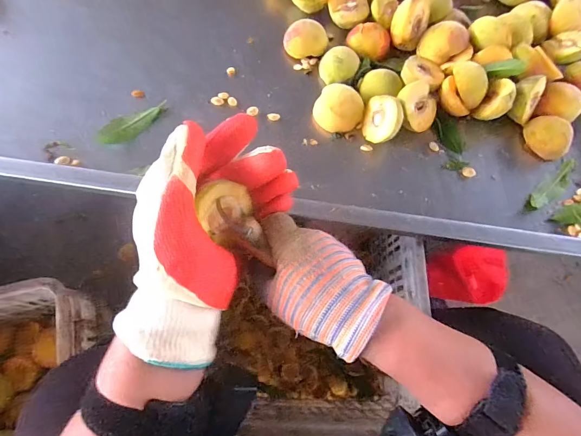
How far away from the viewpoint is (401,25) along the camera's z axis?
47.6cm

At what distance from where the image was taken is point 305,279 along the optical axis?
9.66 inches

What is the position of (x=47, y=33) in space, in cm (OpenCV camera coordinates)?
(-35.3, -26.8, 48.8)

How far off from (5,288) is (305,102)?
0.513m

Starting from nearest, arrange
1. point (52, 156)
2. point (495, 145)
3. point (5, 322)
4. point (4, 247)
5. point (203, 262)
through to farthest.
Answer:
point (203, 262) < point (52, 156) < point (495, 145) < point (5, 322) < point (4, 247)

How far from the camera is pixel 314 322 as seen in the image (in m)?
0.247

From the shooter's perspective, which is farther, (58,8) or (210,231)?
(58,8)

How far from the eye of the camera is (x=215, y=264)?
24.9 cm

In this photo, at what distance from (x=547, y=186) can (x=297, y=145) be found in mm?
334

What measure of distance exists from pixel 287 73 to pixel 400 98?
0.544 feet

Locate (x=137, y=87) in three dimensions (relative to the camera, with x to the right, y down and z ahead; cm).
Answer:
(-21.3, -18.2, 46.9)

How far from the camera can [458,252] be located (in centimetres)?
55.2

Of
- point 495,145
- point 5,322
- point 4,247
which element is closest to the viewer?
point 495,145

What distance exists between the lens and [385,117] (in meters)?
0.417

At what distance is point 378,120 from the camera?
42.8cm

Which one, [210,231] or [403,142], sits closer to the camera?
[210,231]

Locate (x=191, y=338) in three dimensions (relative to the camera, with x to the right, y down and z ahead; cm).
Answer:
(-7.0, 8.5, 23.7)

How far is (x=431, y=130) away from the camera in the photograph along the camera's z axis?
456mm

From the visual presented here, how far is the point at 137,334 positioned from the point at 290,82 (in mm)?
388

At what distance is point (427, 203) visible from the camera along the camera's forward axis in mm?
423

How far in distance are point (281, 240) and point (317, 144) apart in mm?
226

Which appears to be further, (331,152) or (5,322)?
(5,322)

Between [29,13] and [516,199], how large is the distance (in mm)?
739
